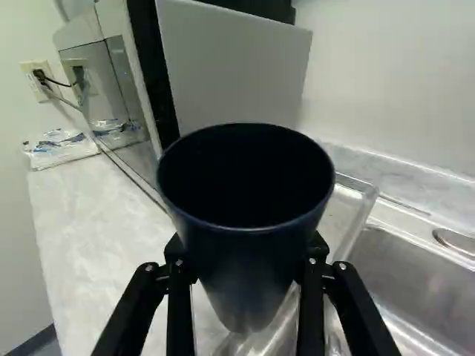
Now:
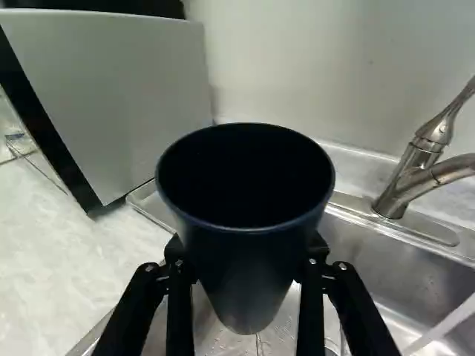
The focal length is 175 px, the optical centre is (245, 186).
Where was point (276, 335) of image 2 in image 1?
out of view
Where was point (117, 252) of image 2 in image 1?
hidden
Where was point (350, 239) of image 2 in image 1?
[474, 295]
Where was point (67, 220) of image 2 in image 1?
[155, 224]
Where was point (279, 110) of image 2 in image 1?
[379, 127]
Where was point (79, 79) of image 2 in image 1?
[212, 81]
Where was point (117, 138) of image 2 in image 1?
hidden
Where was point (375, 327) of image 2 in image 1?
on the gripper
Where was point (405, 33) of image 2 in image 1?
out of view
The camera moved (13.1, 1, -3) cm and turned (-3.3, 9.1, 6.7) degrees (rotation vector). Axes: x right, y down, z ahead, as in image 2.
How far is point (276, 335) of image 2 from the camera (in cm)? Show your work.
Same point in image 1: out of view, so can't triangulate
Depth by eye ~ 36.4 cm
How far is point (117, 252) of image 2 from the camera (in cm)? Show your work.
Same point in image 1: hidden, so can't triangulate
Depth by eye ~ 27.9 cm
